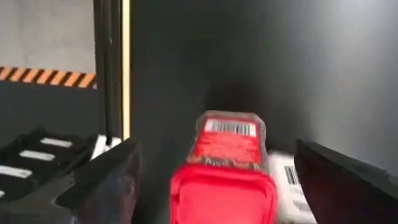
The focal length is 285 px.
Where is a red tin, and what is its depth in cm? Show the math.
Position in the image: (223, 186)
Endpoints: (170, 183), (276, 185)
Size in pixels = sqrt((276 - 170)^2 + (185 - 183)^2) = 106 px
Physical size: about 4.8 cm
Depth = focal length * physical size / size in pixels = 285 * 4.8 / 106 = 12.9 cm
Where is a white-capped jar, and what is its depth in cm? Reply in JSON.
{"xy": [290, 196], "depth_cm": 16.4}
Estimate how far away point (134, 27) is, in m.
0.198
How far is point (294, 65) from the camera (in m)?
0.184
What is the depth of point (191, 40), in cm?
19.3
